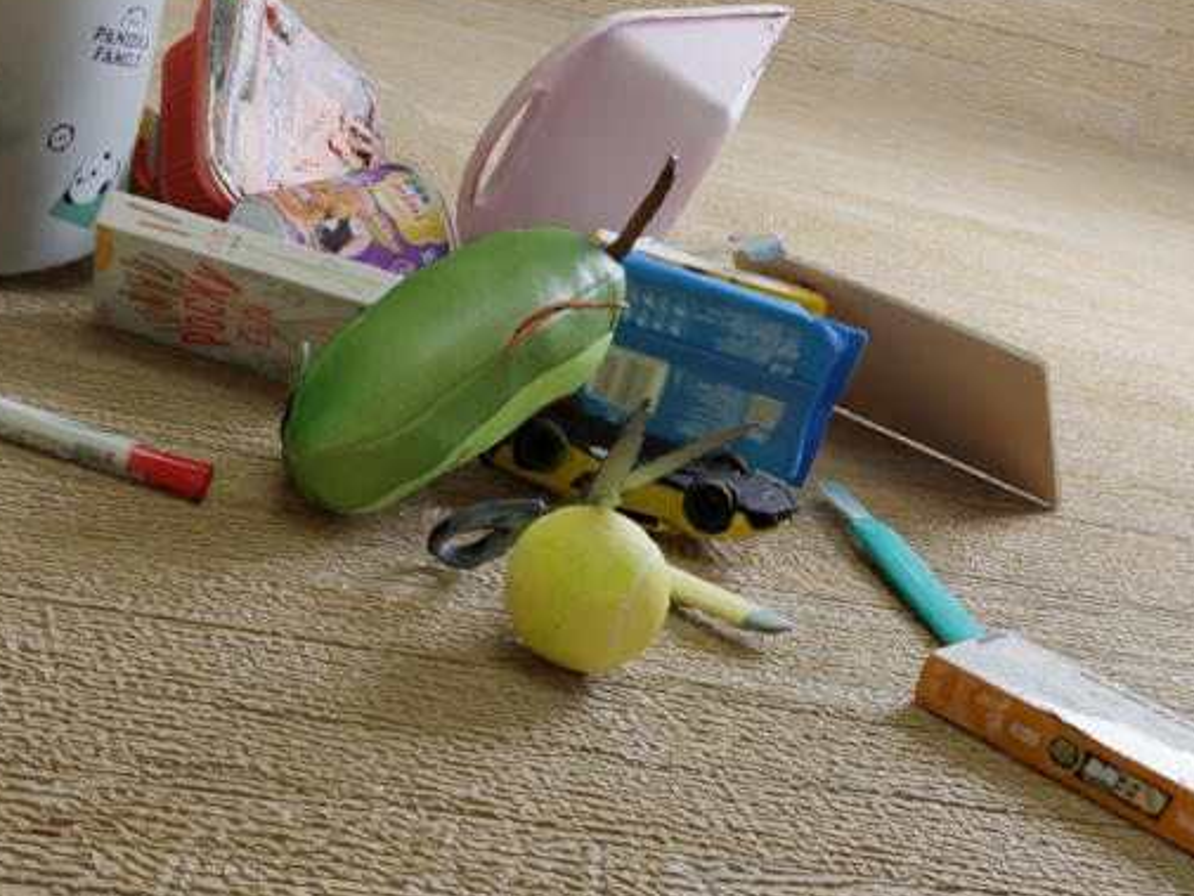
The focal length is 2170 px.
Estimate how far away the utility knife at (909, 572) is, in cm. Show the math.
Opposite edges: (823, 480), (965, 642)
Physical size across the line of sight ≈ 10.7 cm
Size in the image = sqrt((965 - 823)^2 + (642 - 480)^2) = 215 px
Depth = focal length * physical size / size in the image = 2170 * 10.7 / 215 = 108.0 cm
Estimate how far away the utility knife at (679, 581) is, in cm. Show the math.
Opposite edges: (513, 545), (788, 620)
Physical size across the line of sight ≈ 12.9 cm
Size in the image = sqrt((788 - 513)^2 + (620 - 545)^2) = 285 px
Depth = focal length * physical size / size in the image = 2170 * 12.9 / 285 = 98.2 cm
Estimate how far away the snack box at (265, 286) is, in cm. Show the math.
Opposite edges: (99, 216), (378, 298)
Physical size across the line of sight ≈ 14.8 cm
Size in the image = sqrt((378 - 99)^2 + (298 - 216)^2) = 291 px
Depth = focal length * physical size / size in the image = 2170 * 14.8 / 291 = 110.4 cm
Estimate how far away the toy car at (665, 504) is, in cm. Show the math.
Opposite edges: (513, 432), (786, 525)
Physical size across the line of sight ≈ 14.1 cm
Size in the image = sqrt((786 - 513)^2 + (525 - 432)^2) = 288 px
Depth = focal length * physical size / size in the image = 2170 * 14.1 / 288 = 106.2 cm
